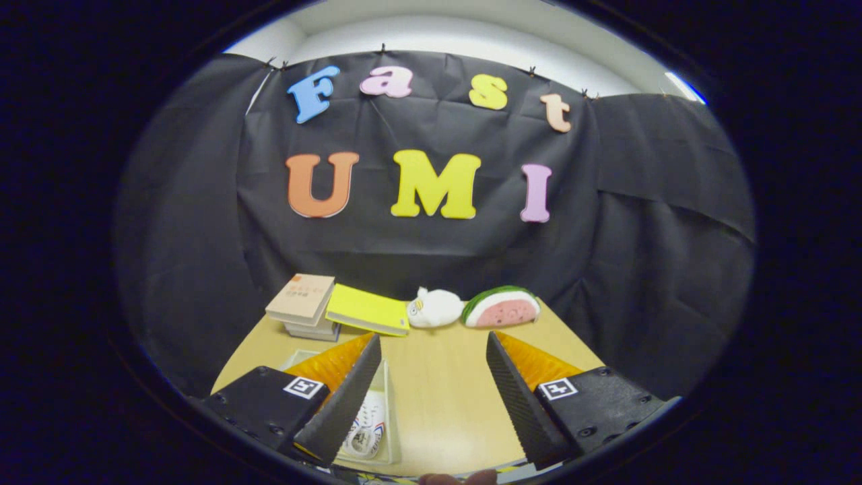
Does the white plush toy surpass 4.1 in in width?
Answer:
Yep.
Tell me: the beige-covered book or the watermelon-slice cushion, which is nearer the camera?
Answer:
The beige-covered book.
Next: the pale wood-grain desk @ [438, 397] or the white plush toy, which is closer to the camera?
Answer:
The pale wood-grain desk.
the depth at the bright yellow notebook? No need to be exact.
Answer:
24 in.
